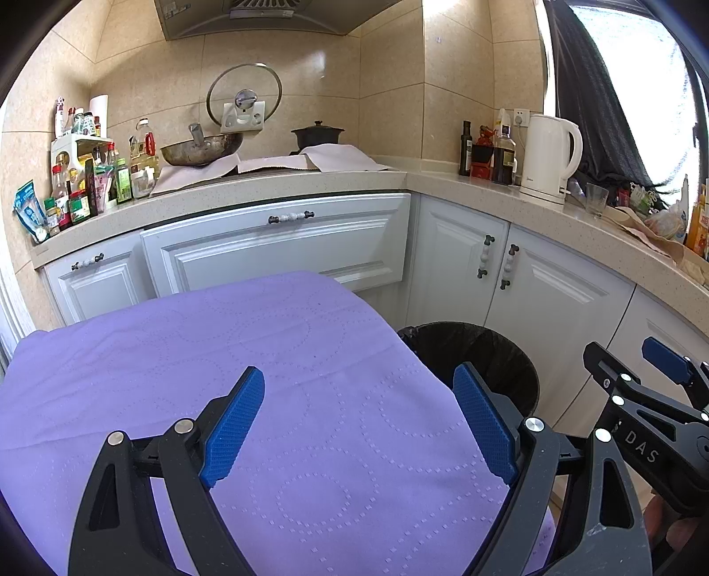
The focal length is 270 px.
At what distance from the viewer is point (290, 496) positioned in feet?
0.565

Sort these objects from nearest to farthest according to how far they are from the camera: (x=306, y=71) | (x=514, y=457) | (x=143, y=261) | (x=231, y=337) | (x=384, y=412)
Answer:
1. (x=514, y=457)
2. (x=384, y=412)
3. (x=231, y=337)
4. (x=143, y=261)
5. (x=306, y=71)

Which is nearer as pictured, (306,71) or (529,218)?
(529,218)

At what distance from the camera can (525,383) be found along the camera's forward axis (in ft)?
1.319

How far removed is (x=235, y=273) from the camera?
65.2 centimetres

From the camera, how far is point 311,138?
860 millimetres

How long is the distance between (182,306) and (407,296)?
780mm

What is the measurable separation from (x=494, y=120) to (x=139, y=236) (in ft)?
4.663

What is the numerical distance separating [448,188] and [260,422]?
70.1cm

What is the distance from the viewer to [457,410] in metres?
0.250

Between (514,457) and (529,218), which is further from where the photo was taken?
(529,218)

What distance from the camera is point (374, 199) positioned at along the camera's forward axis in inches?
29.69

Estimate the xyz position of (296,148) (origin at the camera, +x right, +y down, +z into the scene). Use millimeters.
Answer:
(-287, -696, 1107)

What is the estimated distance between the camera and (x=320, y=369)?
1.002 ft

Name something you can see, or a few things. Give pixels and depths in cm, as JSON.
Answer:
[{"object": "wok", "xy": [200, 151], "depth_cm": 63.8}, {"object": "purple tablecloth", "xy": [266, 355], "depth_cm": 32.2}]

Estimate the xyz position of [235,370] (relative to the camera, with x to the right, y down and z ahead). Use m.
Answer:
(-0.147, 0.087, 0.295)

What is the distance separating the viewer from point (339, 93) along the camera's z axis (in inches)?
41.34

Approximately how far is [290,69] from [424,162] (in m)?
0.772
